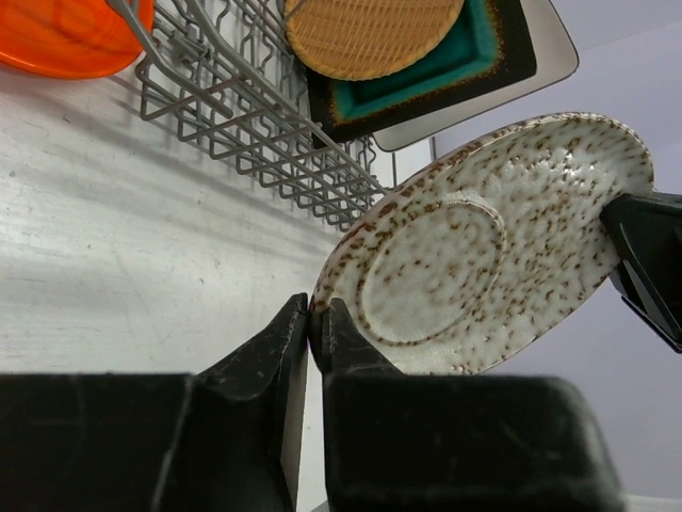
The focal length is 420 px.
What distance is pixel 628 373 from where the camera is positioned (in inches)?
29.00

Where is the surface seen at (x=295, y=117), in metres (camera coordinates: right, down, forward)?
(-0.021, -0.082, 0.241)

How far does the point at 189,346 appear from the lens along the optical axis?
0.269m

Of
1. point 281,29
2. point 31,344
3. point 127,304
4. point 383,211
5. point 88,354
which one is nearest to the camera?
point 383,211

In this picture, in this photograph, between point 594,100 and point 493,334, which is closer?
point 493,334

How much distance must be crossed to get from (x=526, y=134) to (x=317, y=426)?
0.323m

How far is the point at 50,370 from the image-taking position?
19.6cm

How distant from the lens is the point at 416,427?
0.104 ft

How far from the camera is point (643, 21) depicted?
0.772m

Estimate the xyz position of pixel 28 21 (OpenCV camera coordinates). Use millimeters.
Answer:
(-142, -111, 193)

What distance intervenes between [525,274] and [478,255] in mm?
35

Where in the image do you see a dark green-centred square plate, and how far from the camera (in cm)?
[474, 64], 36.0 cm

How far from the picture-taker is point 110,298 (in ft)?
0.742

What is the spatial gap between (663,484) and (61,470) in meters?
0.949

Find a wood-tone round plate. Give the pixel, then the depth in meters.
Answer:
(373, 32), 0.399 meters

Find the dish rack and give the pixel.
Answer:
[257,128]

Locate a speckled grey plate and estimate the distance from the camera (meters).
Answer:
(480, 245), 0.166 meters

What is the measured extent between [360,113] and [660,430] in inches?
29.47

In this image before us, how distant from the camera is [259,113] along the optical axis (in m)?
0.237

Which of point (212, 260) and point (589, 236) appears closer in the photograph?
point (589, 236)

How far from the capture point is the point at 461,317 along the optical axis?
183mm
